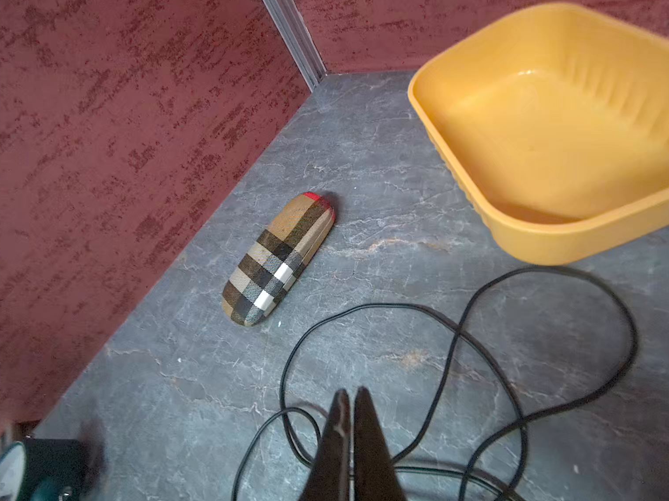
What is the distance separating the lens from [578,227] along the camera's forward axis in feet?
0.538

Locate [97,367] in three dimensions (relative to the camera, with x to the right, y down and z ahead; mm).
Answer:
(-319, 148, 422)

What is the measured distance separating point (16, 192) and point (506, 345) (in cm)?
55.8

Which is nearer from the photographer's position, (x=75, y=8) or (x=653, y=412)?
(x=653, y=412)

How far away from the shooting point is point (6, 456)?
1.044 feet

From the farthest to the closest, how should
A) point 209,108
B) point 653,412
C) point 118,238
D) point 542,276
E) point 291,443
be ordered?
point 209,108 > point 118,238 > point 291,443 > point 542,276 > point 653,412

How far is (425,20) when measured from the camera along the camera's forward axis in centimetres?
40.0

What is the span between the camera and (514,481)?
0.175 m

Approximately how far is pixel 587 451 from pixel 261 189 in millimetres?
438

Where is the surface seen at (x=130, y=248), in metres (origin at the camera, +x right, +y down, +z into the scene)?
(-0.322, -0.004, 0.486)

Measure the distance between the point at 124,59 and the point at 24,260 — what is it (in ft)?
0.924

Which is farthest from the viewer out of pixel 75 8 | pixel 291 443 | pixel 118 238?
pixel 118 238

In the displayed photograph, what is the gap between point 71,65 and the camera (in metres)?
0.377

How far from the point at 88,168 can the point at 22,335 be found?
0.765 feet

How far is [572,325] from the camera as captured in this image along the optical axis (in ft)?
0.649

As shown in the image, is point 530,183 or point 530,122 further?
point 530,122

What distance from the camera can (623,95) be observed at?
0.236 m

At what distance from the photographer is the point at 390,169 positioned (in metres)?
0.354

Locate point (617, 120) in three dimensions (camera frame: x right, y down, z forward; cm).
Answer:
(24.9, -10.7, 24.5)

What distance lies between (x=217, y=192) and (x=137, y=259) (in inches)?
6.52

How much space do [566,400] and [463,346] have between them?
6.5cm

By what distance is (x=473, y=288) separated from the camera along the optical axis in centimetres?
24.0

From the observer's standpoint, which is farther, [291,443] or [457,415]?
[291,443]
